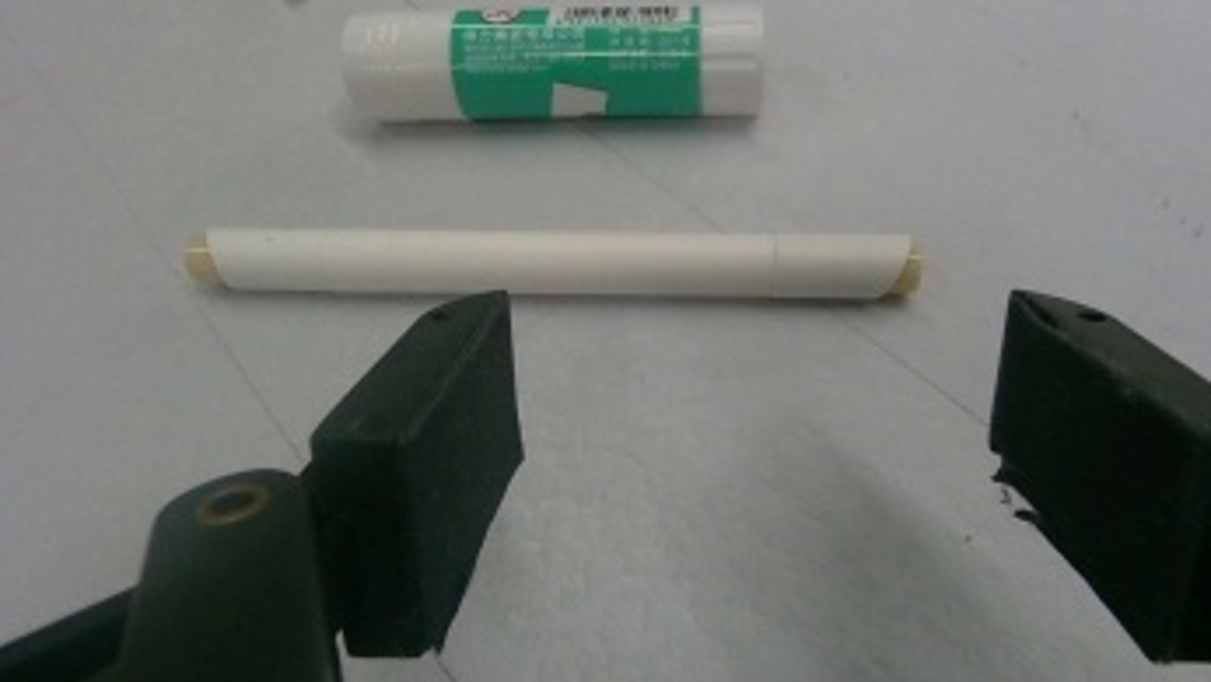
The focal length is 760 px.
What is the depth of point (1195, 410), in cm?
6.9
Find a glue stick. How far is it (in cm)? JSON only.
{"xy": [537, 64], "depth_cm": 17.3}
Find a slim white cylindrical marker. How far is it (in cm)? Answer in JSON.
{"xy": [855, 267], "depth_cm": 14.9}
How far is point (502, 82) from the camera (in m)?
0.175
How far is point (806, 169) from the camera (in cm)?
17.8
